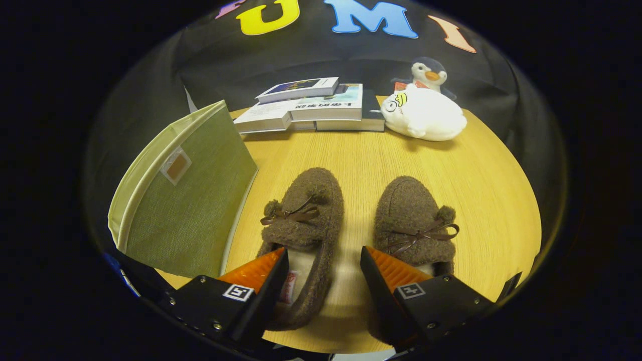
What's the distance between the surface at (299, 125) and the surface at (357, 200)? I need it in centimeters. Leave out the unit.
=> 25.0
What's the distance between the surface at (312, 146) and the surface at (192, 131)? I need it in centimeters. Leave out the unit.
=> 23.9
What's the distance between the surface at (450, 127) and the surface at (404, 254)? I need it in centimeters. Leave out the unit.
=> 30.1
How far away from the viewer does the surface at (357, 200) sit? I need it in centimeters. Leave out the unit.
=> 24.1
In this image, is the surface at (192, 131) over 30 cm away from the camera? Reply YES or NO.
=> NO.
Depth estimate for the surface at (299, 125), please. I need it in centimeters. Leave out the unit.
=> 36.1
